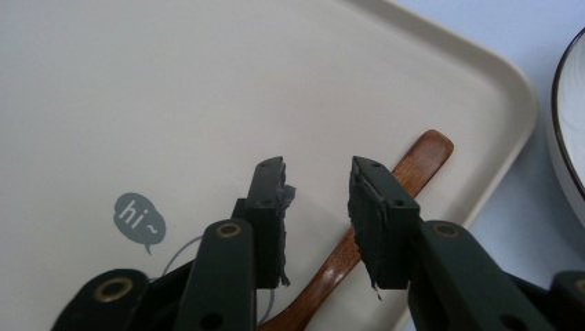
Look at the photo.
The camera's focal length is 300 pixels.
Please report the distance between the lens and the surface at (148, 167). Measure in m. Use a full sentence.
The surface at (148, 167) sits 0.15 m from the camera.
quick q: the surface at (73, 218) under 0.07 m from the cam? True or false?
False
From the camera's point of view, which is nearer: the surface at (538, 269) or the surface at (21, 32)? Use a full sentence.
Looking at the surface at (538, 269) and the surface at (21, 32), the camera sits closer to the surface at (538, 269).
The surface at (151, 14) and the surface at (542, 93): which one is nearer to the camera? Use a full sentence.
Of the surface at (151, 14) and the surface at (542, 93), the lower depth value goes to the surface at (542, 93).
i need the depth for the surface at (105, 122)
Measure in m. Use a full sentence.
The photo places the surface at (105, 122) at a depth of 0.17 m.
